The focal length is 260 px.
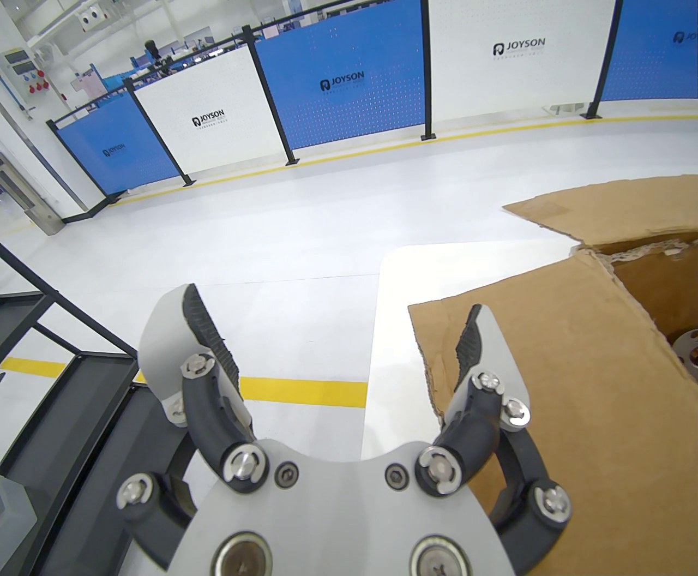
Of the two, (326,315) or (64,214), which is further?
(64,214)

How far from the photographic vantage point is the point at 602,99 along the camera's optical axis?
2020mm

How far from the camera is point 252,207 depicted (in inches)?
88.21

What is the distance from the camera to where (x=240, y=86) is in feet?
7.625

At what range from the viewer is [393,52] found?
2.032 meters

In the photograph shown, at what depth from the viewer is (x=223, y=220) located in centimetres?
220.2

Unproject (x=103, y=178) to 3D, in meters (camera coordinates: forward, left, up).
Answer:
(3.205, 3.073, 1.511)

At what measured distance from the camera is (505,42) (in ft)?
6.138

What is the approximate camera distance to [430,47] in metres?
1.977

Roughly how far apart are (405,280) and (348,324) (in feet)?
2.724

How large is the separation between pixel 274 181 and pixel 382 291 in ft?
8.286

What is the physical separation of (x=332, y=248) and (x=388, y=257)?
3.948 feet

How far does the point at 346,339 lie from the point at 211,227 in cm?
167.8

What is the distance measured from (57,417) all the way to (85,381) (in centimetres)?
12.8

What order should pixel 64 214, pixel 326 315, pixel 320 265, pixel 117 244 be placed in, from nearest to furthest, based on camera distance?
pixel 326 315, pixel 320 265, pixel 117 244, pixel 64 214

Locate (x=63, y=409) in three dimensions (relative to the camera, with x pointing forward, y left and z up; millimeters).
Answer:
(768, 887, -369)

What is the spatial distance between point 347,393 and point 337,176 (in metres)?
1.936

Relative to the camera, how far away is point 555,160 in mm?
1762

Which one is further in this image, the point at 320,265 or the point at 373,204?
the point at 373,204

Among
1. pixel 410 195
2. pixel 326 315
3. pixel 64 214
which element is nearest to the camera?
pixel 326 315

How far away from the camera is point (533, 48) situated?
6.129 feet

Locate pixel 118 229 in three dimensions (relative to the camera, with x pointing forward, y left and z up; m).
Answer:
(2.620, 2.304, 0.676)

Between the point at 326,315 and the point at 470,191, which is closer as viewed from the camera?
the point at 326,315
